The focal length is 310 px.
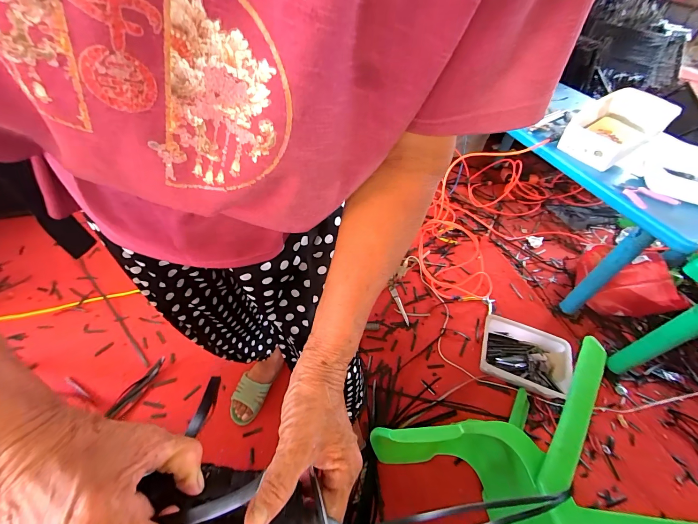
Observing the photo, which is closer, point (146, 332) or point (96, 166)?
point (96, 166)

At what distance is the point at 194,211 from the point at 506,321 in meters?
1.178

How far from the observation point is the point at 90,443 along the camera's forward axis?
184mm

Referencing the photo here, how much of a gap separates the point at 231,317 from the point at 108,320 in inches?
29.89

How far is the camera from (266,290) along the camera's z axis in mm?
403

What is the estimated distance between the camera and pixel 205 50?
13.4 cm

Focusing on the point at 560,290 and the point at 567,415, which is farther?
the point at 560,290

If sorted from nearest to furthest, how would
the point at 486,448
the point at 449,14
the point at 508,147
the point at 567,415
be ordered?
the point at 449,14 < the point at 567,415 < the point at 486,448 < the point at 508,147

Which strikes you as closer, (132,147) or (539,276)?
(132,147)

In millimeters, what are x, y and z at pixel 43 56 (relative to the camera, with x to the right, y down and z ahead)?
(-120, -81, 122)

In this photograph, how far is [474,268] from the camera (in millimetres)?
1341

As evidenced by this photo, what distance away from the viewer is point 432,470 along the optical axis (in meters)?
0.817

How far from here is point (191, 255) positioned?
1.008 feet

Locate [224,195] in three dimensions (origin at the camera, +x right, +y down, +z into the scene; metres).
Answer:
(-0.077, -0.042, 0.194)

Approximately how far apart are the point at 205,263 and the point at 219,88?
217 millimetres

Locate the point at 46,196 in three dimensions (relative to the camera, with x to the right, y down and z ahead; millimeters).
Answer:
(-285, -62, 293)

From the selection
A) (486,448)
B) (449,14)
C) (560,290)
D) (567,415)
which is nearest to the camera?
(449,14)

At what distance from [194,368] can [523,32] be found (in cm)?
111.5

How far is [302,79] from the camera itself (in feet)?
0.463

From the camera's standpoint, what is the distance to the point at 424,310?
3.891 ft

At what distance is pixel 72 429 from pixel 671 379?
1.512 m

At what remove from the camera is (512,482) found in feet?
2.177

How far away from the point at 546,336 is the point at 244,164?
120.0 centimetres
